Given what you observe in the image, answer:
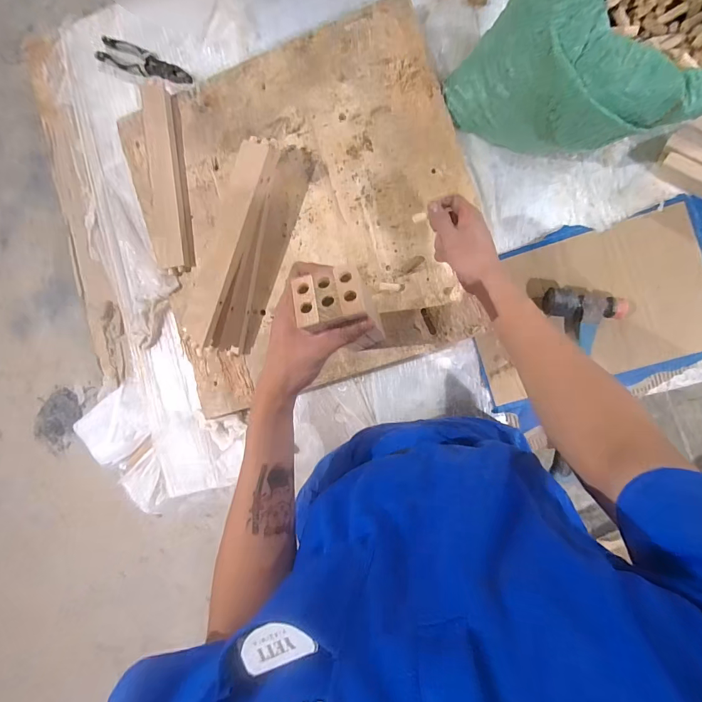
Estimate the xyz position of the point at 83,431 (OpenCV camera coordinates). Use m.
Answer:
(-0.546, 0.164, 0.767)

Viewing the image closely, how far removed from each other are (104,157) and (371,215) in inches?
22.14

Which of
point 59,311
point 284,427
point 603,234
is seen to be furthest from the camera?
point 59,311

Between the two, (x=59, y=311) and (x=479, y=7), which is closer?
(x=479, y=7)

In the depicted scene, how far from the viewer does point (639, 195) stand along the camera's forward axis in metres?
0.635

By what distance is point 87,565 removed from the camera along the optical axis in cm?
178.7

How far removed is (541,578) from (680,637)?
0.061 meters

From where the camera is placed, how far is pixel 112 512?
1.713 m

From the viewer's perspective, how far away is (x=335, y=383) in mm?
706

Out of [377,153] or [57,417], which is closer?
[377,153]

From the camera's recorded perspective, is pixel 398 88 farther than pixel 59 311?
No

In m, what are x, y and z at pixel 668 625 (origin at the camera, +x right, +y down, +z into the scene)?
(0.145, 0.126, 0.172)

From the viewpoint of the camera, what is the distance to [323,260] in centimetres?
66.9

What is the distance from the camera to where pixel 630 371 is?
640 mm

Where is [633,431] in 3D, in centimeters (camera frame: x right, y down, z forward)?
(25.1, 7.2, 33.5)

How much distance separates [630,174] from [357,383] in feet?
1.947

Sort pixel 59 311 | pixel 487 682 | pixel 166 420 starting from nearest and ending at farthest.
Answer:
pixel 487 682 → pixel 166 420 → pixel 59 311

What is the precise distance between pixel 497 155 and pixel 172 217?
602mm

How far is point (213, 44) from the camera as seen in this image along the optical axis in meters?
0.732

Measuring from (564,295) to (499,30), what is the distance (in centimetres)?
41.6

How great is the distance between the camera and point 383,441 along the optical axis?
475mm

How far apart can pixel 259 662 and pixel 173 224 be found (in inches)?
27.10

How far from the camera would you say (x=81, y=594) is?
180.4 cm
